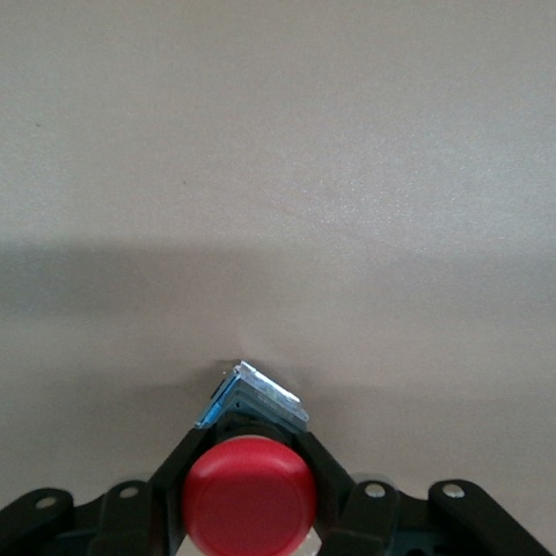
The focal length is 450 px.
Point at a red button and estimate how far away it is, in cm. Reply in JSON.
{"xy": [248, 491], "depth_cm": 12.4}
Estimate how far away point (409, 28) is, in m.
0.188
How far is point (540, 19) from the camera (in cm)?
19.2
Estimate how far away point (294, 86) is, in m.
0.187
